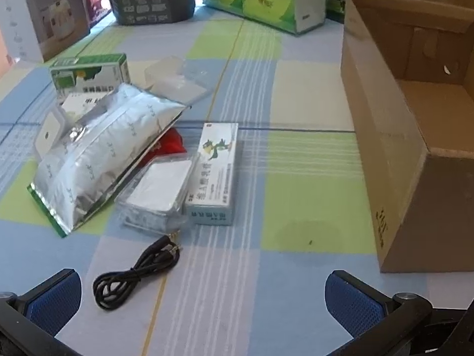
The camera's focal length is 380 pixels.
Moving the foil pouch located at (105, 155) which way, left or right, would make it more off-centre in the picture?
left
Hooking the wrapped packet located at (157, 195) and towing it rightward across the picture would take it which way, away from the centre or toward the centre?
toward the centre
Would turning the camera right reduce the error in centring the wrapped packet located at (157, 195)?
no
